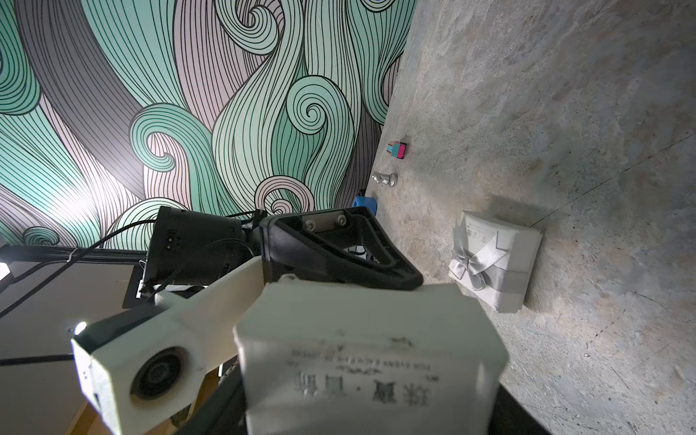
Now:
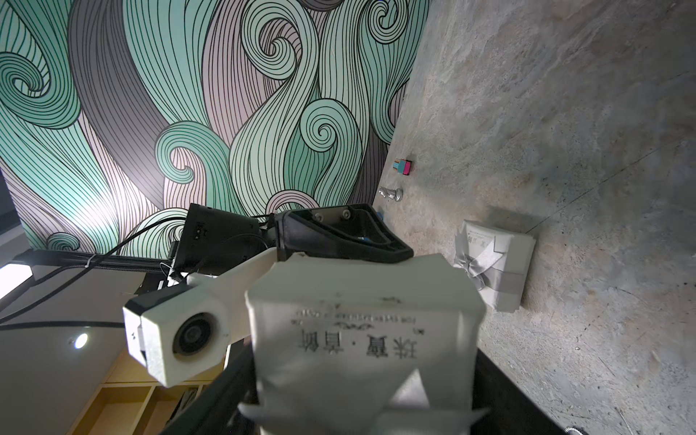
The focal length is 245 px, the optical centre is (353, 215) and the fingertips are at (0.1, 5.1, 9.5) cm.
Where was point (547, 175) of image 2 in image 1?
[557, 161]
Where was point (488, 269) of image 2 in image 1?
[490, 267]
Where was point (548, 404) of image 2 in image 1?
[551, 410]
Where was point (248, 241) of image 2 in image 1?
[230, 247]
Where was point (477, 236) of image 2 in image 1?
[477, 229]
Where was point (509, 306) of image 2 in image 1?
[511, 306]
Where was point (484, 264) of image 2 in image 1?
[485, 261]
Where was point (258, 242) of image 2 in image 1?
[242, 247]
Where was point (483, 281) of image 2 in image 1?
[483, 280]
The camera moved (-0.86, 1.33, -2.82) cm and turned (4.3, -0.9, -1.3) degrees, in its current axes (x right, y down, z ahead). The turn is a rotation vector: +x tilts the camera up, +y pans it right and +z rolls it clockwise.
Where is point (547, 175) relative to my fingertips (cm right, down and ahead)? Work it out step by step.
Same point in image 1: (557, 161)
Lens distortion: small
With the camera's turn undone = (557, 161) rotated by (-4.3, 0.9, 1.3) degrees = (562, 184)
Disparity in x = 562 - 547 = 15 px
Pixels from centre = 562 - 353 = 209 px
Depth = (focal length * move right - pixels from centre * move ahead) / disparity = (245 * (-0.86) - 209 * (-2.82)) / 15 = (-210.7 - (-589.38)) / 15 = 378.68 / 15 = 25.2 cm
Right of the camera: about 19.9 cm
Down from the camera: about -3.8 cm
From the fingertips = (right, down, depth) - fingertips = (19.9, -3.8, 25.2) - (0.1, 5.1, 9.5) = (19.8, -8.9, 15.7) cm
Would the fingertips close on that exact spot? no
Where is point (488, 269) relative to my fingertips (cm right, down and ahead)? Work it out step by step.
Same point in image 1: (490, 267)
Lens distortion: small
With the camera's turn undone = (490, 267) rotated by (-4.3, 0.9, 1.3) degrees = (496, 290)
Disparity in y = 290 - 269 = 21 px
Pixels from centre = 290 - 215 = 75 px
Depth = (focal length * move down - pixels from centre * move ahead) / disparity = (245 * 1.33 - 75 * (-2.82)) / 21 = (325.85 - (-211.5)) / 21 = 537.35 / 21 = 25.6 cm
Right of the camera: about 14.1 cm
Down from the camera: about 5.4 cm
From the fingertips = (right, down, depth) - fingertips = (14.1, 5.4, 25.6) - (0.1, 5.1, 9.5) = (14.0, 0.3, 16.1) cm
Would the fingertips close on that exact spot? no
